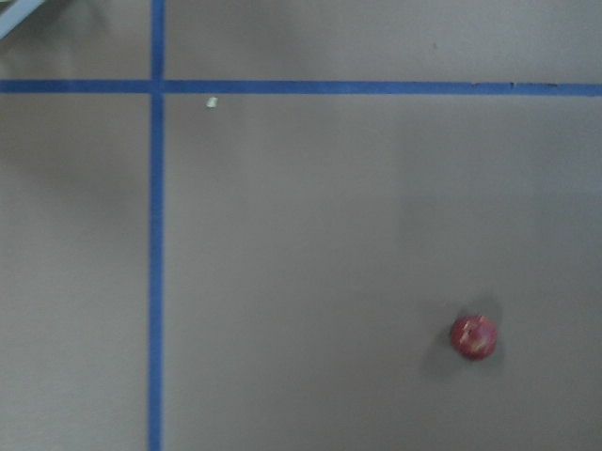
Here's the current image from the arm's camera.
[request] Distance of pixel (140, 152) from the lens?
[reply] around 309 mm
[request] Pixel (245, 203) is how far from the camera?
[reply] around 313 mm
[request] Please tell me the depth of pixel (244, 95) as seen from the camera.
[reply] around 316 mm
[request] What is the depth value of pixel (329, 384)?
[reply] around 312 mm
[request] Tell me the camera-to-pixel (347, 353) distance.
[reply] around 314 mm
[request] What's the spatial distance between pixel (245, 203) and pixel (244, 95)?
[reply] around 79 mm
